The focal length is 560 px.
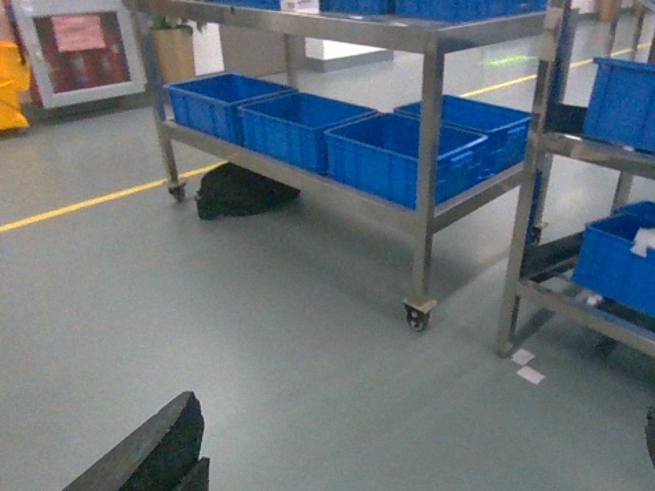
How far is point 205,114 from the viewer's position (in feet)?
7.54

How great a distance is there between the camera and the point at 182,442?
91mm

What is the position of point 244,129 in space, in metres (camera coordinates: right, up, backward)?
(-0.306, 0.429, -2.148)

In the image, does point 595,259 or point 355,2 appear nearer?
point 595,259

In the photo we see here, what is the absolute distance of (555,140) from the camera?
4.084 ft

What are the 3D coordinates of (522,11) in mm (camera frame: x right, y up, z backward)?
(576, 694, -1627)

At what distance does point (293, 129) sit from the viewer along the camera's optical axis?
190.7cm

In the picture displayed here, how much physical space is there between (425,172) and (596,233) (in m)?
0.47

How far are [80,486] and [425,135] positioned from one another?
1.42 metres

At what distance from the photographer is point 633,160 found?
111.0 centimetres

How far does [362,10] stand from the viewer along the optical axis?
1.79m

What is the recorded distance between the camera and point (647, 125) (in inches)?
44.50

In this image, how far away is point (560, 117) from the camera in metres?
1.32

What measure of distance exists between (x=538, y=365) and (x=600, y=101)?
76.3cm

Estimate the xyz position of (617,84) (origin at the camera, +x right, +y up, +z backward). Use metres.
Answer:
(0.630, 0.353, -1.169)

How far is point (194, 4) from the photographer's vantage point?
6.710ft

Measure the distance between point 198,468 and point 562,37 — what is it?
126.0cm

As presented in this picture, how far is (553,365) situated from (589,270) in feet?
1.07

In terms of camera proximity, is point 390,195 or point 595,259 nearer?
point 595,259

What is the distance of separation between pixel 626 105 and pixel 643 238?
33.8cm
